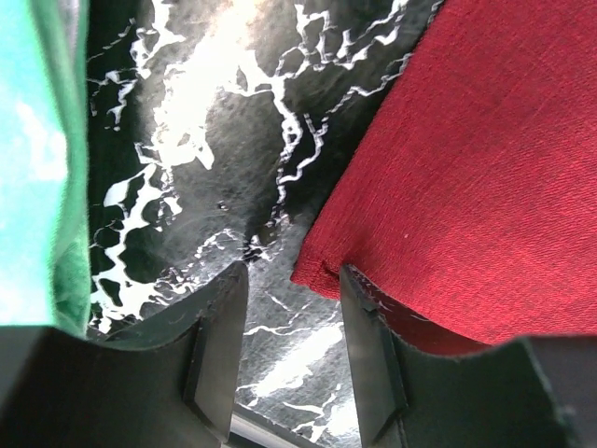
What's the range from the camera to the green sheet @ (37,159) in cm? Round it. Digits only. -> 11
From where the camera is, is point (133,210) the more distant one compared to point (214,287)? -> Yes
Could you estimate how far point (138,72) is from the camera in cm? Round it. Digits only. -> 12
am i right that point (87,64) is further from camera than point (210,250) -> No
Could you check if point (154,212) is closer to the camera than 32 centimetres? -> Yes
